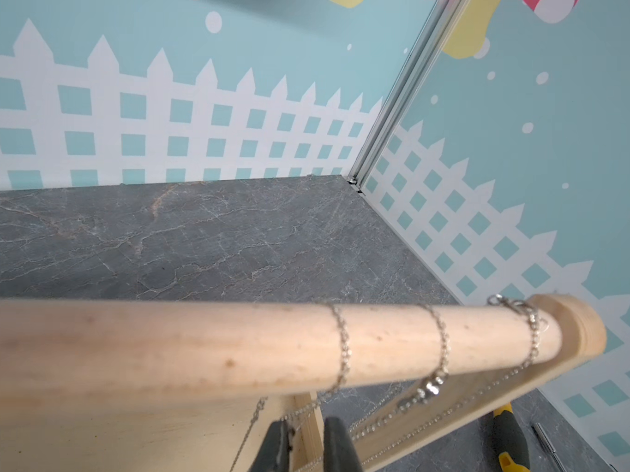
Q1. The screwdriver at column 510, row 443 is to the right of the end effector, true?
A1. Yep

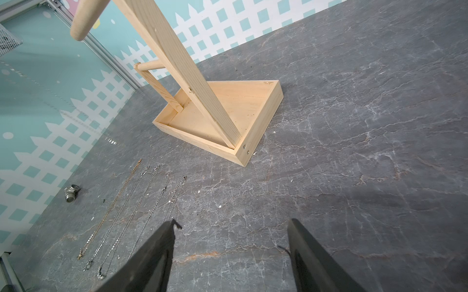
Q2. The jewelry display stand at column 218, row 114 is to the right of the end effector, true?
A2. Nope

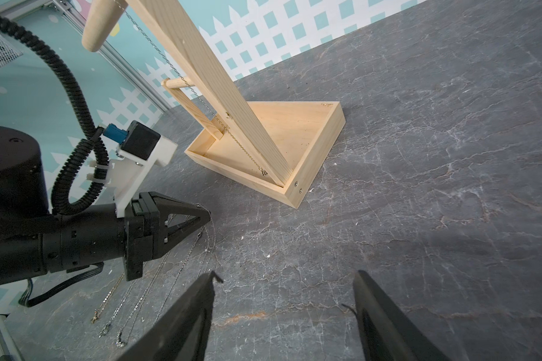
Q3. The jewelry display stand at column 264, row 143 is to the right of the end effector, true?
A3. Nope

